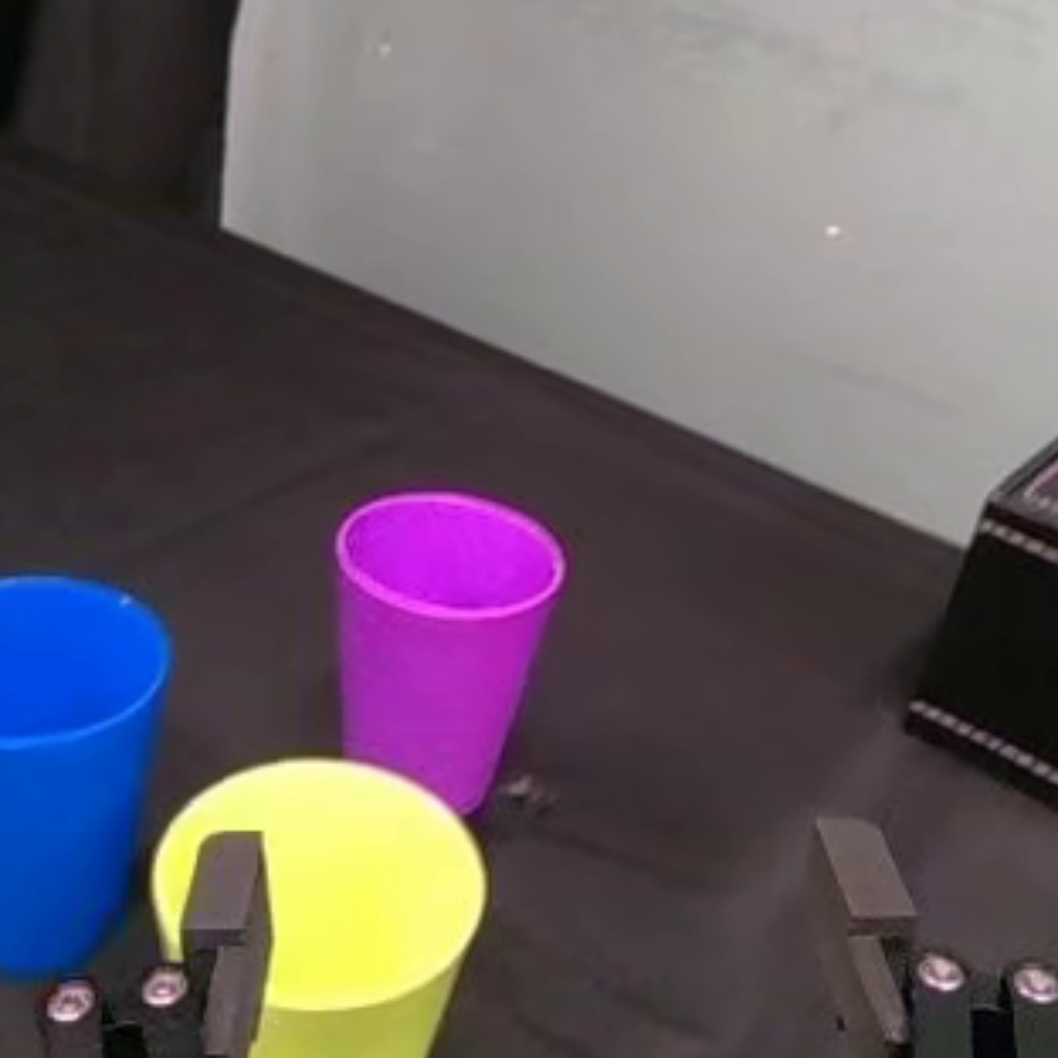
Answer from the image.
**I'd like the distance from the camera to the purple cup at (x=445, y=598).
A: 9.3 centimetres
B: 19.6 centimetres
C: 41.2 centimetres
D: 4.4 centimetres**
C: 41.2 centimetres

